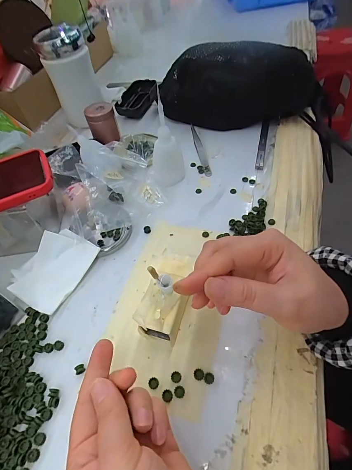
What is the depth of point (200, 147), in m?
0.43
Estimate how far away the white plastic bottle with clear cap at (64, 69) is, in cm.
46.7
